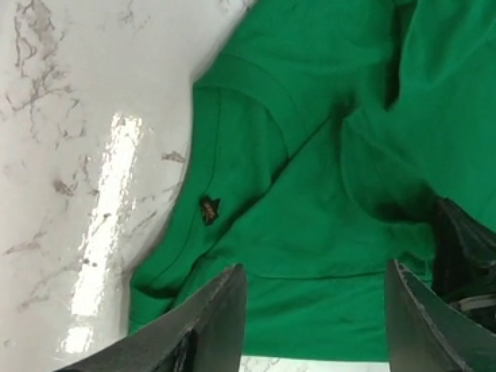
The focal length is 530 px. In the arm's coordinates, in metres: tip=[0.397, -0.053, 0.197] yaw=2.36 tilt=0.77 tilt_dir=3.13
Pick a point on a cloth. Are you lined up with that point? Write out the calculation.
Cloth: pixel (378, 88)
Where the gripper would land, going straight down: (122, 143)
Gap right in the image: about 0.178 m
Gap up in the image: about 0.014 m
Image right, in the arm's axes = (cos(yaw), sin(yaw)) = (cos(2.36), sin(2.36)) = (-0.710, 0.704)
Image up, in the arm's axes = (-sin(yaw), cos(yaw)) = (-0.704, -0.710)
Move = gap right * image right + gap up * image up = 0.178 * (-0.710, 0.704) + 0.014 * (-0.704, -0.710) = (-0.136, 0.115) m
New position = tip + move = (0.397, -0.053) + (-0.136, 0.115) = (0.261, 0.062) m
Length of the move = sqrt((-0.136)^2 + 0.115^2) = 0.178 m
Lined up (within 0.02 m)? 0.178 >= 0.02, so no
